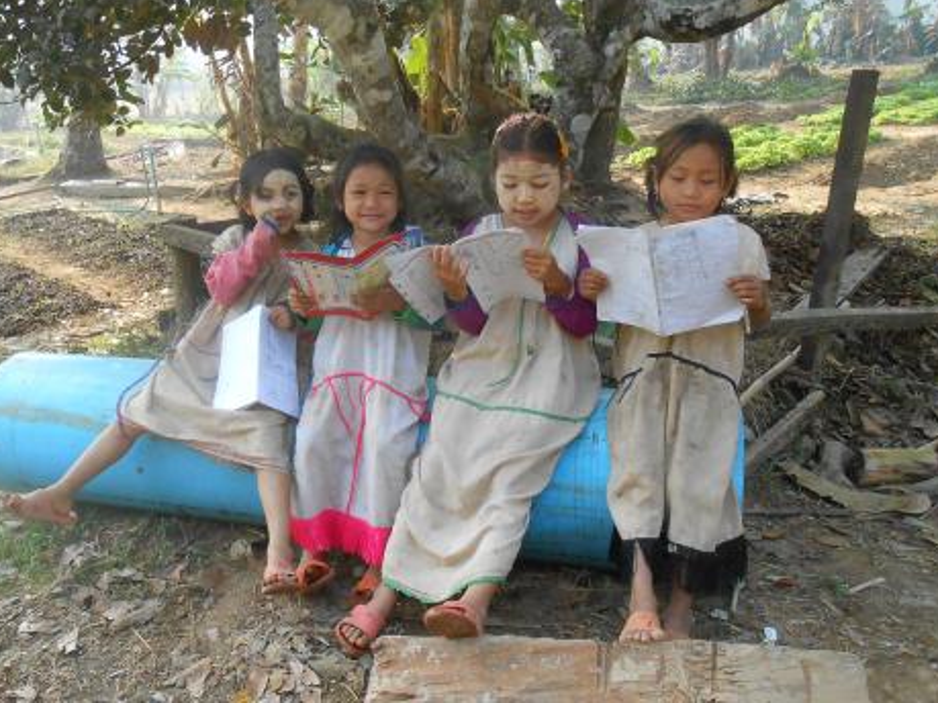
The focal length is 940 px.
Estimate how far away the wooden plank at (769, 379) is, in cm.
405.9
